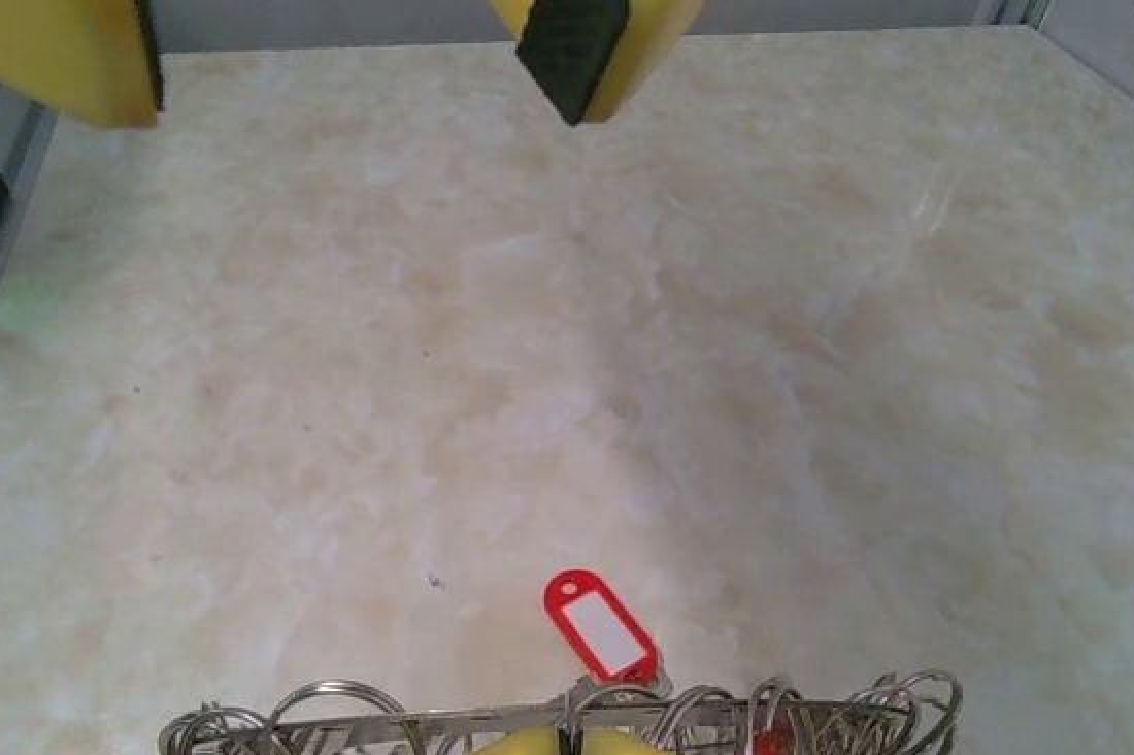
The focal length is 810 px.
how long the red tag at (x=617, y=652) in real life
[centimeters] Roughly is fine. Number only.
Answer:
5
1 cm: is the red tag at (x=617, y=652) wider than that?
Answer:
yes
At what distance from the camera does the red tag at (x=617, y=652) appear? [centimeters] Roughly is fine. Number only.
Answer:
26
